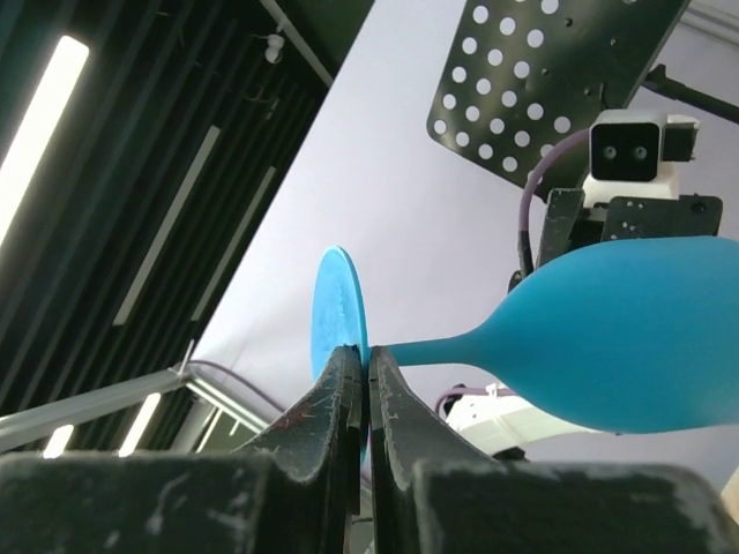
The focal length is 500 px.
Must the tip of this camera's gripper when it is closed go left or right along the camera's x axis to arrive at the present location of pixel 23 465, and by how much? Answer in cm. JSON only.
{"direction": "left", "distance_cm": 2.2}

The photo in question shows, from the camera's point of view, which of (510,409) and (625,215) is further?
(510,409)

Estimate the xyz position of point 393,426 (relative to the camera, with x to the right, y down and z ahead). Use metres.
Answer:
(0.004, 0.025, 0.084)

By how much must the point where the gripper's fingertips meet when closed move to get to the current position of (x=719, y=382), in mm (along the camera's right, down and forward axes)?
(112, 12, 5)

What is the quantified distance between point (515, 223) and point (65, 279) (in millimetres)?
2039

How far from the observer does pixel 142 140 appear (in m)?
2.173

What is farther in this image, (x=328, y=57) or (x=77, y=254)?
(x=328, y=57)

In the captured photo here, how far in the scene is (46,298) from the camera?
2.126 metres

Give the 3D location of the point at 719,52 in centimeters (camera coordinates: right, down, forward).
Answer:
(58.5, -37.5, 81.3)

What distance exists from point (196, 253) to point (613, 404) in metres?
2.994

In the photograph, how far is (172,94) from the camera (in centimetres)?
215.7

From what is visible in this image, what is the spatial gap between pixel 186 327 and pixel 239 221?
0.774m

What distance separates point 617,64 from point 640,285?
0.573m

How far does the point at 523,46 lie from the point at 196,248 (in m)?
2.561

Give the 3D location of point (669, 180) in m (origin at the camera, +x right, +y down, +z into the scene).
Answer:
(0.190, -0.061, 0.310)

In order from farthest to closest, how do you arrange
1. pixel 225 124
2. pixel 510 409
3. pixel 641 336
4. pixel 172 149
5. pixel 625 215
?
pixel 225 124 > pixel 172 149 > pixel 510 409 > pixel 625 215 > pixel 641 336

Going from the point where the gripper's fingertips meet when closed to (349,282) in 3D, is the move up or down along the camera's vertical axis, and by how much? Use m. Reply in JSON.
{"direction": "up", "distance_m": 0.020}

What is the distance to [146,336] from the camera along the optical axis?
2909mm

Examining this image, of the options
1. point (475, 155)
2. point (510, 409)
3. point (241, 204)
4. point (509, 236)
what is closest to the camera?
point (510, 409)

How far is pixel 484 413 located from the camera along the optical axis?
1.686 ft

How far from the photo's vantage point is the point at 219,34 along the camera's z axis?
2.255 metres

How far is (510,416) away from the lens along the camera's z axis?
0.484 metres

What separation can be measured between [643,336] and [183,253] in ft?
9.534

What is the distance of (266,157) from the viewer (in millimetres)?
3062

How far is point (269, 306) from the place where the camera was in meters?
1.005

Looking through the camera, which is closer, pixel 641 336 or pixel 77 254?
pixel 641 336

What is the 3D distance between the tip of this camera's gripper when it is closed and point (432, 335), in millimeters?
786
